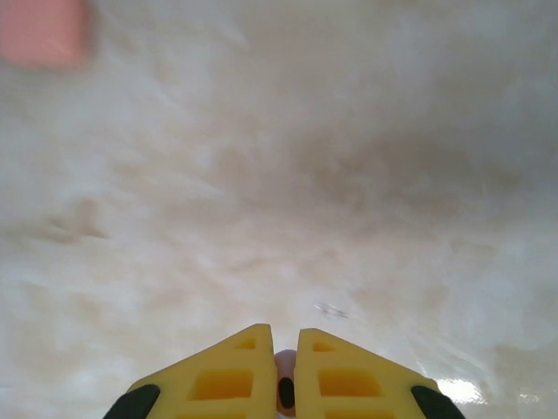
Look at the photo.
measured distance the point at (371, 110) to the tiny salmon-pink bean-shaped earbud at (286, 368): 12.7 centimeters.
the point at (265, 110) depth beyond the tiny salmon-pink bean-shaped earbud at (286, 368): 10.2 centimeters.
range the point at (265, 110) to the point at (47, 206): 15.3 centimeters.
the point at (238, 145) → the point at (515, 42) length: 13.4 centimeters.
farther from camera (the point at (47, 206) vs the point at (515, 42)): The point at (47, 206).
